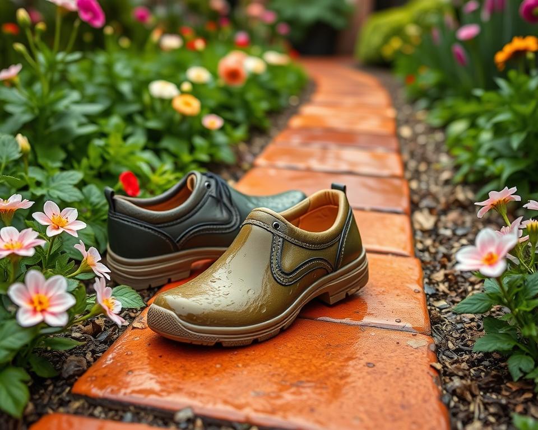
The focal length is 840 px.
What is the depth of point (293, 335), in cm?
101.0
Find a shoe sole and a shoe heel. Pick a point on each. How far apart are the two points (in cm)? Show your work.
Shoe sole: pixel (268, 328), depth ≈ 98.6 cm
Shoe heel: pixel (346, 285), depth ≈ 108.0 cm
Offset in the image plane ≈ 10.7 cm
Depth offset = 108.0 - 98.6 = 9.4 cm
Straight-line distance = sqrt(offset in the image plane^2 + depth offset^2) = sqrt(10.7^2 + 9.4^2) = 14.2 cm
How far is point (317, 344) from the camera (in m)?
0.990
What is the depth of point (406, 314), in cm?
106.2
